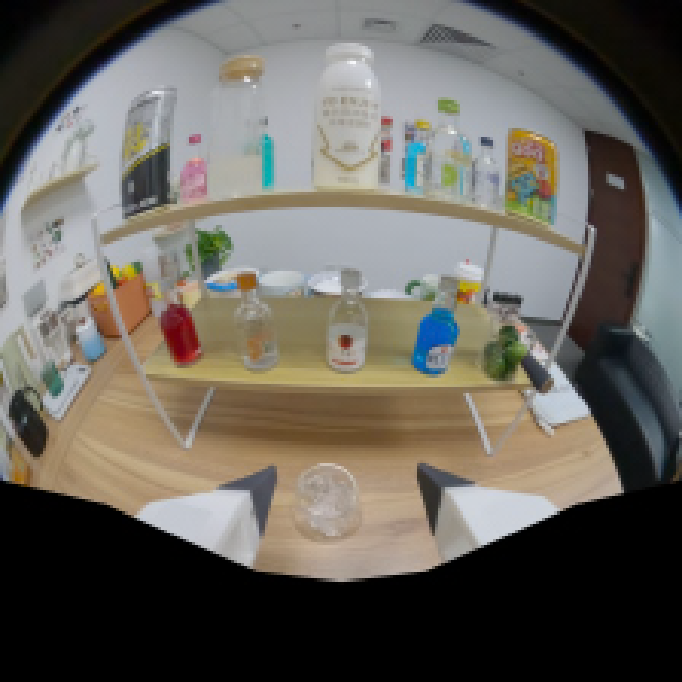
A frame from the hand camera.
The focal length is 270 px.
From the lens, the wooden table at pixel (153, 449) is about 328 millimetres away.
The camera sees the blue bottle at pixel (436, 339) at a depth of 240 millimetres.
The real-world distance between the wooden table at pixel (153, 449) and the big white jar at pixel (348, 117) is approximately 495 millimetres.
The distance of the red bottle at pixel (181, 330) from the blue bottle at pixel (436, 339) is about 257 millimetres.
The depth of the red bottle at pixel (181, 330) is 242 millimetres.
